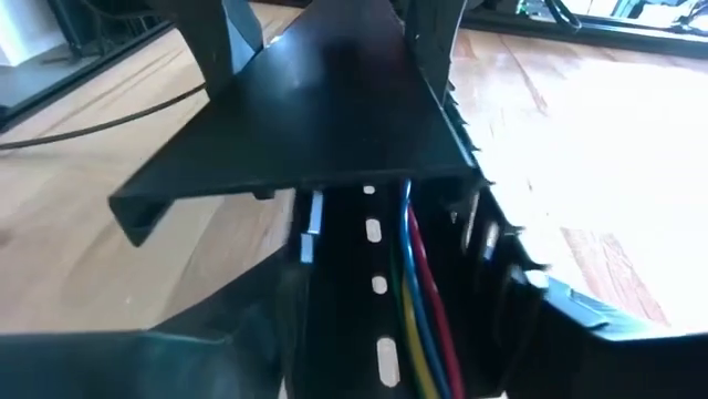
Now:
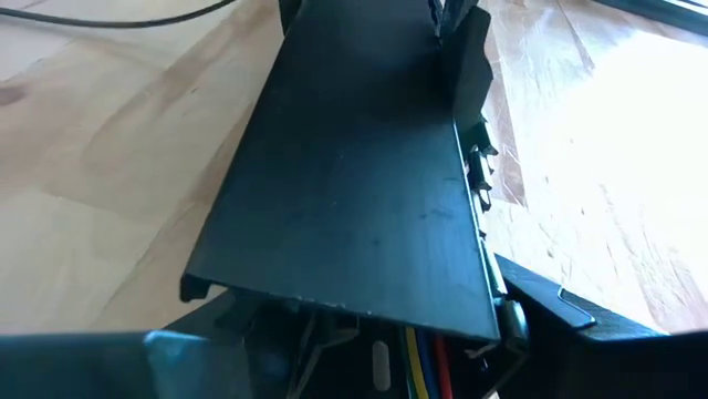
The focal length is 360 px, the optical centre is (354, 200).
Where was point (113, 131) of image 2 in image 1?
[88, 262]
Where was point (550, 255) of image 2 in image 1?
hidden
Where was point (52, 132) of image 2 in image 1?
[31, 274]
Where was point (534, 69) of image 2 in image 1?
[489, 119]
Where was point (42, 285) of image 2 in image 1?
out of view
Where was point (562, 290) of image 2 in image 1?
on the gripper
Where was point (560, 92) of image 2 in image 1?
[516, 138]
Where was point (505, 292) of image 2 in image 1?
on the gripper
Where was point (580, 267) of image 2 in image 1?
hidden
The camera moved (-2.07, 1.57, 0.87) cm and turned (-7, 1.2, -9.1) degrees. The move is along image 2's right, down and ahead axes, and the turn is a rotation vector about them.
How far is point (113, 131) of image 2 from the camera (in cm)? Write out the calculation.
In image 1: (88, 262)
Lens distortion: small
Corrected for the turn = (88, 262) rotated by (7, -1.2, 9.1) degrees = (75, 175)
Shift in y = 175 - 131 = 44 px
Pixels from centre = 175 - 200 = -25 px
Depth = (focal length × move down - pixels from centre × move ahead) / shift = (360 × 1.57 - (-25) × 0.87) / 44 = (565.2 - (-21.75)) / 44 = 586.95 / 44 = 13.3 cm
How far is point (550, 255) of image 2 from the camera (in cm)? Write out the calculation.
In image 1: hidden, so can't triangulate
Depth by eye ≈ 13.1 cm
